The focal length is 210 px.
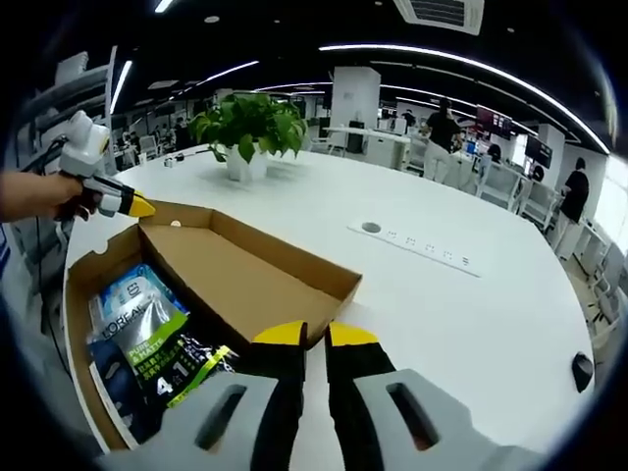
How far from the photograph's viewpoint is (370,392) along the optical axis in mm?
48

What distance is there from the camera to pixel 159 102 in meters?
3.982

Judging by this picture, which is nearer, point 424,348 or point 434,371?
point 434,371

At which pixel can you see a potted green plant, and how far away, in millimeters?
[246,131], 507 millimeters

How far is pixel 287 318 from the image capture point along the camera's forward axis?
0.170 metres

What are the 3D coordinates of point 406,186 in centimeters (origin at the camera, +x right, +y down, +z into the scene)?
(32.8, -16.0, 67.9)

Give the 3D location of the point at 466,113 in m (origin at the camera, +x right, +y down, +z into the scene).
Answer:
(4.378, -3.423, 4.036)

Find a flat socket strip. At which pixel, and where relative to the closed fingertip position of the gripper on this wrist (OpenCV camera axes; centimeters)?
[417,245], offset (19.1, -2.7, 24.5)

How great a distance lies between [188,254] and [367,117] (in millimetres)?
5779

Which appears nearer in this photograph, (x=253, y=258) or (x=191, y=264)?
(x=191, y=264)

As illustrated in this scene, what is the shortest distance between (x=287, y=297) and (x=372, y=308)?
11.4 centimetres

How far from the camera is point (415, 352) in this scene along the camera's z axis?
189mm

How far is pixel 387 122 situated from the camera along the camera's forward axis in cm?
473.3

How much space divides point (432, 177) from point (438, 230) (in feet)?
7.714

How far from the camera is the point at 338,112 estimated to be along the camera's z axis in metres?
4.937

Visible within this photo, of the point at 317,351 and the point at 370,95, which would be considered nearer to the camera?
the point at 317,351

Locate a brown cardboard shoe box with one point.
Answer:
(78, 324)

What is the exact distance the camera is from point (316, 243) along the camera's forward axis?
367mm

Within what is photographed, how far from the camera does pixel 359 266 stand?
31.9 cm

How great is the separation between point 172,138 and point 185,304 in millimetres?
6151
